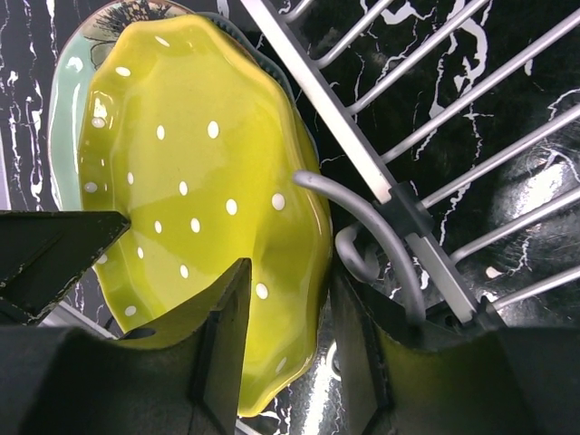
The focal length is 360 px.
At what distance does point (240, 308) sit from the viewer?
0.11 metres

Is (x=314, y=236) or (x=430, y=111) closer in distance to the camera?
(x=314, y=236)

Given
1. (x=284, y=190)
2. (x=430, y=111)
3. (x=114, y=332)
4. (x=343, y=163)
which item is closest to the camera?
(x=284, y=190)

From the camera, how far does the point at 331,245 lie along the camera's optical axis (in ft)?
0.45

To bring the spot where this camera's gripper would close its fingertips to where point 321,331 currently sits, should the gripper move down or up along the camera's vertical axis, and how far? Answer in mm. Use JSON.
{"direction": "down", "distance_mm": 53}

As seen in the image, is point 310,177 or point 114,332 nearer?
point 310,177

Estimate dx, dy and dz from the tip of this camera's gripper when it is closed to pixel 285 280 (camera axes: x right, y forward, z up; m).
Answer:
(-0.002, 0.002, -0.006)

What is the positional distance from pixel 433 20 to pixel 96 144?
0.20m

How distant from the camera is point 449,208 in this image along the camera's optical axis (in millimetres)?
176

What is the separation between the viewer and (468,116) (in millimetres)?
162

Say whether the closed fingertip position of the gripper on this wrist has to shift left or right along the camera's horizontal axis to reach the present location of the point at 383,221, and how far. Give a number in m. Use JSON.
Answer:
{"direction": "right", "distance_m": 0.029}

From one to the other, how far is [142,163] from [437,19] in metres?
0.17

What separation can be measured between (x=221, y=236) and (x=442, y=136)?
0.388 feet

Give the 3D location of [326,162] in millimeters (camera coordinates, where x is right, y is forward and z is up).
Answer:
(19, 202, 33)

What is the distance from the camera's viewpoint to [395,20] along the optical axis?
0.550 feet

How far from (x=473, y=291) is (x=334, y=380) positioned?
11.1 cm

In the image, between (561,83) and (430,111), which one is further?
(430,111)

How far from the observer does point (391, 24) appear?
16.9cm

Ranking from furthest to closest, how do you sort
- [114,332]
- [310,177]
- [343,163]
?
[114,332] > [343,163] > [310,177]

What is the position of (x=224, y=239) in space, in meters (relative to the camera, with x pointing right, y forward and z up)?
(-0.034, 0.176, -0.009)

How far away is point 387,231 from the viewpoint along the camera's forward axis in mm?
106

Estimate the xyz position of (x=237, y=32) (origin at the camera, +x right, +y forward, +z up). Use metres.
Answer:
(-0.028, 0.174, 0.094)

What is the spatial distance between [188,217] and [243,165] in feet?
0.17

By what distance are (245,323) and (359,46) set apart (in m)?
0.14

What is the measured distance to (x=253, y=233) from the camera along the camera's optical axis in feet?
0.53

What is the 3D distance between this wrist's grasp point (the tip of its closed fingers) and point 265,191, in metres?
0.03

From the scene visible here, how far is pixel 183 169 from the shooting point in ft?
0.60
